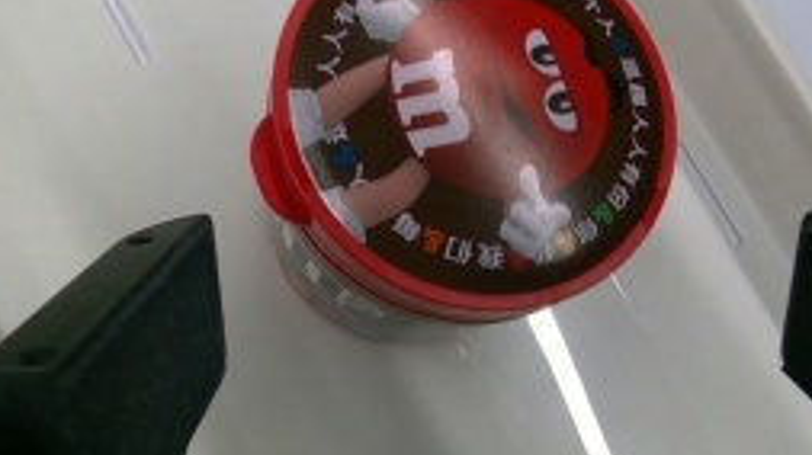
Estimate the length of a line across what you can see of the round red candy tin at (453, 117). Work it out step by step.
Physical size ~ 6.3 cm
Edges: (275, 71), (669, 173)
Apparent size = sqrt((669 - 275)**2 + (173 - 71)**2) = 407 px
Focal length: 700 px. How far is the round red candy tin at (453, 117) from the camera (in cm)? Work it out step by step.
Depth = focal length * physical size / apparent size = 700 * 6.3 / 407 = 10.8 cm
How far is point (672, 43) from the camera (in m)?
0.202
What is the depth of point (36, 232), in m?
0.157
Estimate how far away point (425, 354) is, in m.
0.173
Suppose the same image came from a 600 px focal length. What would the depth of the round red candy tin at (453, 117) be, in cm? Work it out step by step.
Depth = focal length * physical size / apparent size = 600 * 6.3 / 407 = 9.3 cm
